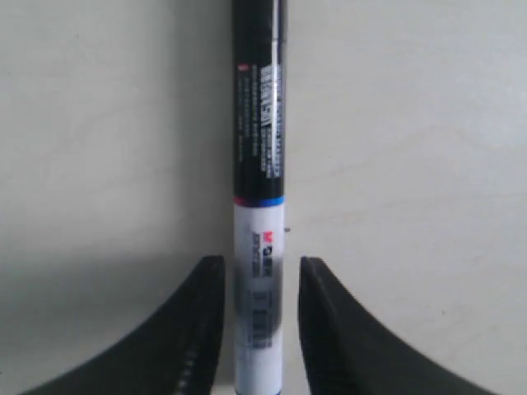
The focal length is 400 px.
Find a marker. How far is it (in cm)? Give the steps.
Pixel: (259, 164)
Edge pixels: (234, 197), (284, 197)
Apparent span = 284 - 234 = 50 px
True span ≈ 1.5 cm
Distance from the camera = focal length × true span / apparent span = 400 × 1.5 / 50 = 12.0 cm
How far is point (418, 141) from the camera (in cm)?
13.3
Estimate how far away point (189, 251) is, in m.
0.133
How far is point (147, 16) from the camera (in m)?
0.118
